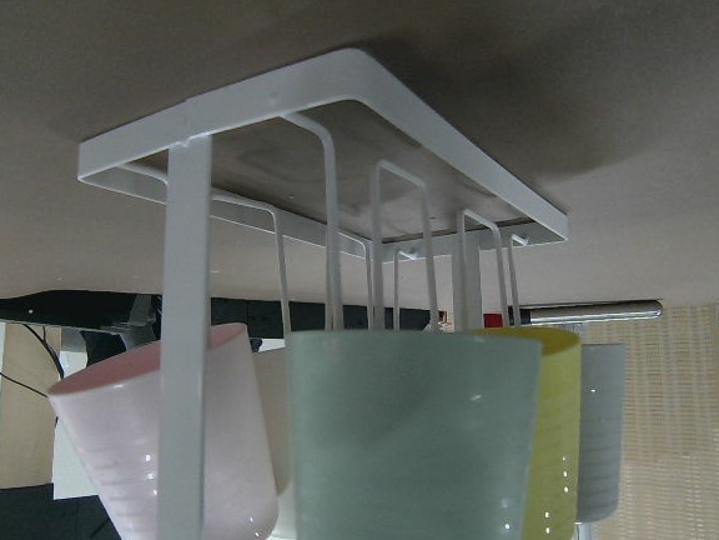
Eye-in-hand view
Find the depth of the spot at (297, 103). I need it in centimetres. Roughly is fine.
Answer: About 16 cm
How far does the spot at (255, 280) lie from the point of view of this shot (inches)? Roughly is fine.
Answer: About 23 in
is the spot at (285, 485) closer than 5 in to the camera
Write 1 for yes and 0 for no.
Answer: 0
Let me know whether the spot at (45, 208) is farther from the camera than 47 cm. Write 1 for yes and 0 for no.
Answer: 0
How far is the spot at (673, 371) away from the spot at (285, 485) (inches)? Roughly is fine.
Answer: About 53 in
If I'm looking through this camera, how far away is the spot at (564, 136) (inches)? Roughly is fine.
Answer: About 9 in
